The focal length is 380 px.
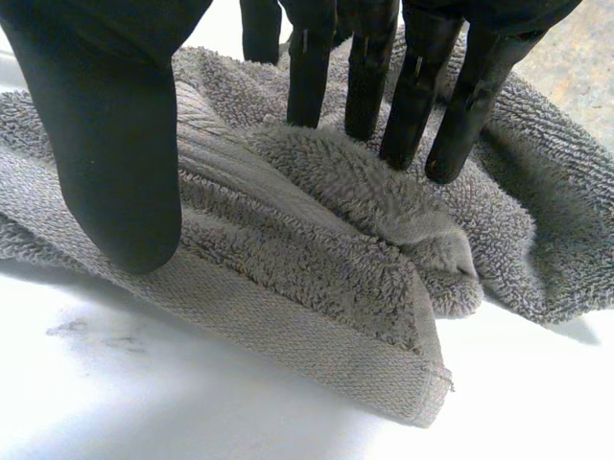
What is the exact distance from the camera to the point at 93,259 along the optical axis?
115 mm

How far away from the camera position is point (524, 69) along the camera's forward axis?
0.649 metres

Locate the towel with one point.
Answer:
(317, 249)

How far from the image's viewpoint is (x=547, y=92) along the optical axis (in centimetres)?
61.5
